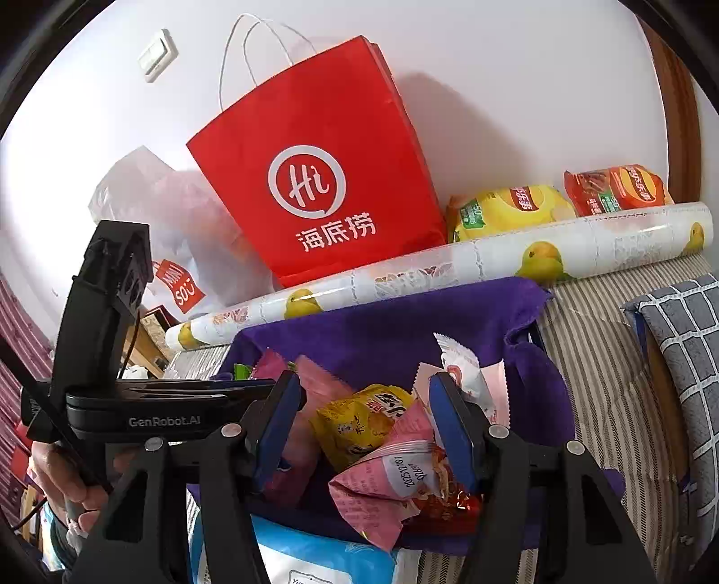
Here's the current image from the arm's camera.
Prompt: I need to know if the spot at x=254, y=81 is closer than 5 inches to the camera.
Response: nope

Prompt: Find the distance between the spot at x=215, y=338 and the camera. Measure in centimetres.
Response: 36.3 centimetres

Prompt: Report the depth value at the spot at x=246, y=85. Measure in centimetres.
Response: 27.8 centimetres

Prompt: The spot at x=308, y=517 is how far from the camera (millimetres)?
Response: 134 millimetres

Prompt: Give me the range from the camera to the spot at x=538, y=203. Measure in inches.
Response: 10.4 inches

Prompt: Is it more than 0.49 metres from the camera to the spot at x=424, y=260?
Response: nope

